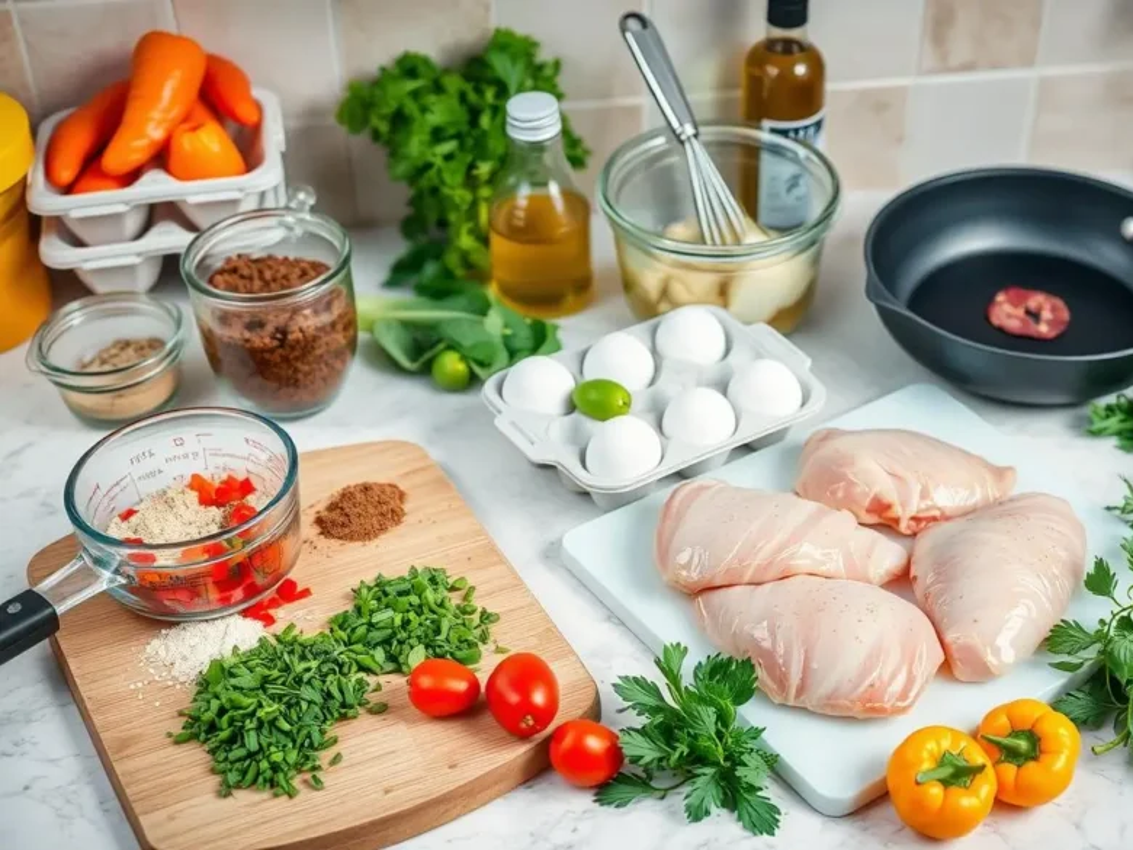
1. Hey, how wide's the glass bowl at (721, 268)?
approx. 0.15m
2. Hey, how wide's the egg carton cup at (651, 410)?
approx. 0.10m
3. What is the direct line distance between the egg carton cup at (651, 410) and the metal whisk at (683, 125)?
approx. 0.20m
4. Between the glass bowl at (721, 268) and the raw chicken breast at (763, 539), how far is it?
approx. 0.24m
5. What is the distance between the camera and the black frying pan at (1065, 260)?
approx. 1.64m
